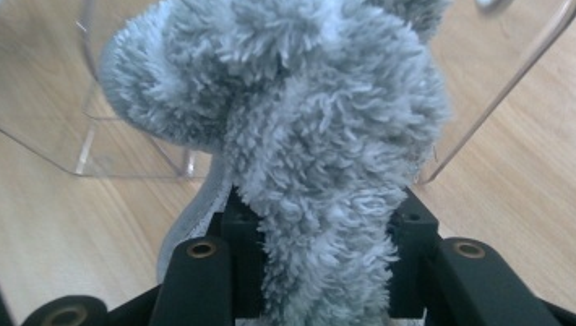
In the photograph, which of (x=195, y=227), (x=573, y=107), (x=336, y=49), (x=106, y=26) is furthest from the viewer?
(x=106, y=26)

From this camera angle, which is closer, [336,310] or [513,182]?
[336,310]

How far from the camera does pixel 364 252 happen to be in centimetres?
7.4

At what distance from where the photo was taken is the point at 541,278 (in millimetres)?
198

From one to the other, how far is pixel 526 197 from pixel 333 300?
19.9 cm

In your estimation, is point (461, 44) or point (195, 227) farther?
point (461, 44)

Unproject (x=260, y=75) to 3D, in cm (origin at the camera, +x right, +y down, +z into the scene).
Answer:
(-0.6, -1.8, 7.2)

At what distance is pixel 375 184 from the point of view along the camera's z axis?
0.07 meters

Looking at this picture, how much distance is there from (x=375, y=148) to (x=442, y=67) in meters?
0.22

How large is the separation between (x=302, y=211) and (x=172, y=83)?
3.9 cm

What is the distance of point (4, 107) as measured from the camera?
267 millimetres

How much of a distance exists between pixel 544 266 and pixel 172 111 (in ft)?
0.73

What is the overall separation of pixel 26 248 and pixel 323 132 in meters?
0.24

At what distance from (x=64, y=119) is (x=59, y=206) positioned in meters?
0.07

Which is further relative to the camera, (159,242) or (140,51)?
(159,242)

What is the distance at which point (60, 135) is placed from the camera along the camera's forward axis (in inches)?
10.01

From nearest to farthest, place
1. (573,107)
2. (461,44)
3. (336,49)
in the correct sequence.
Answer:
1. (336,49)
2. (573,107)
3. (461,44)

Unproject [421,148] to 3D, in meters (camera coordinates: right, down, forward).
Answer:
(0.028, -0.003, 0.074)

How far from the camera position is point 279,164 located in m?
0.07

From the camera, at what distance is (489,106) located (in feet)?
0.81

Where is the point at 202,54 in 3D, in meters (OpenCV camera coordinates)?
(-0.017, -0.022, 0.071)

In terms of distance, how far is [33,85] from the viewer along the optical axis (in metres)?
0.28

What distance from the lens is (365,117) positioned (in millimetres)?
70
